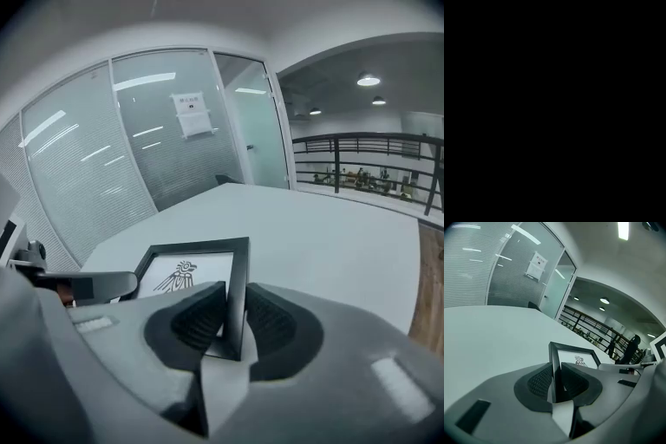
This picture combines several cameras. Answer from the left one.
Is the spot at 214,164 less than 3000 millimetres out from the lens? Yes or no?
yes
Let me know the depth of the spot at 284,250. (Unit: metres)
About 0.283 metres from the camera.
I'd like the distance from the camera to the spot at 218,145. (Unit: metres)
1.413 metres or so.
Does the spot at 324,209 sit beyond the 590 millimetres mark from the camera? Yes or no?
no
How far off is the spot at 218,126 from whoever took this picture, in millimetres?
It's roughly 1332 millimetres from the lens.
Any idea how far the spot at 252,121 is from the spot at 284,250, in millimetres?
The distance is about 2053 millimetres.
